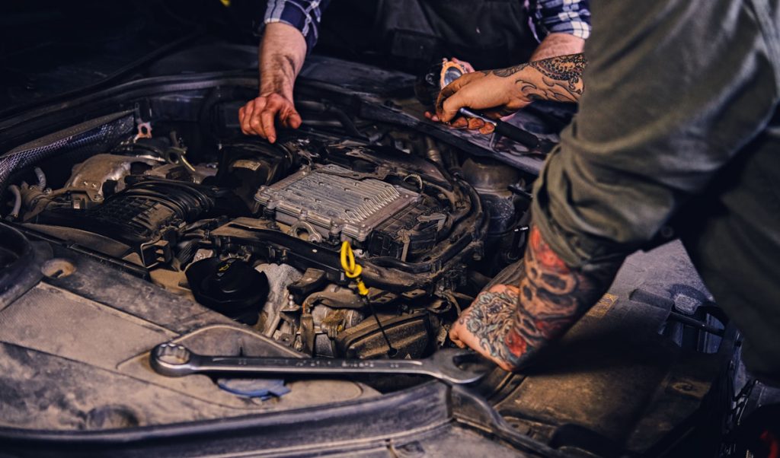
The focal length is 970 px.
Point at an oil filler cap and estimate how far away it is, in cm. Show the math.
Location: (229, 287)
Opposite edges: (187, 268), (263, 303)
Size in pixels = √((263 - 187)² + (303 - 268)²) = 84 px
Actual size ≈ 10.0 cm
Depth = focal length · actual size / size in pixels = 970 · 10.0 / 84 = 115.5 cm
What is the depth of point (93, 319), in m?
1.053
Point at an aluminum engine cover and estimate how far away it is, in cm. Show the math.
Location: (333, 201)
Opposite edges: (255, 198), (416, 200)
Size in pixels = √((416 - 255)² + (200 - 198)²) = 161 px
Actual size ≈ 21.1 cm
Depth = focal length · actual size / size in pixels = 970 · 21.1 / 161 = 127.1 cm
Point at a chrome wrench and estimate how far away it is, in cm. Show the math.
Location: (316, 366)
Opposite edges: (150, 361), (484, 370)
Size in pixels = √((484 - 150)² + (370 - 361)²) = 334 px
Actual size ≈ 34.8 cm
Depth = focal length · actual size / size in pixels = 970 · 34.8 / 334 = 101.1 cm
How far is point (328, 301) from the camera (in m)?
1.185
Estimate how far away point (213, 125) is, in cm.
156.5
